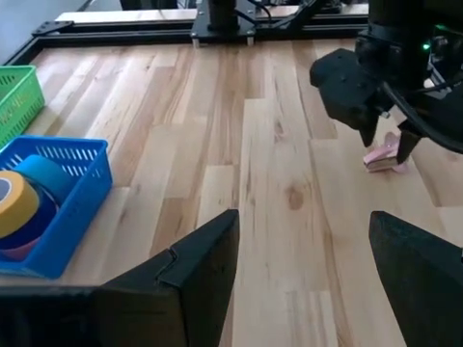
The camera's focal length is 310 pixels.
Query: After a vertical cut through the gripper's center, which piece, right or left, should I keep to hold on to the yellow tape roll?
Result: left
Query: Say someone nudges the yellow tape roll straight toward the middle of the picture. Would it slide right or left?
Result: right
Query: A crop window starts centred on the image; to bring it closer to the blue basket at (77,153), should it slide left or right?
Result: left
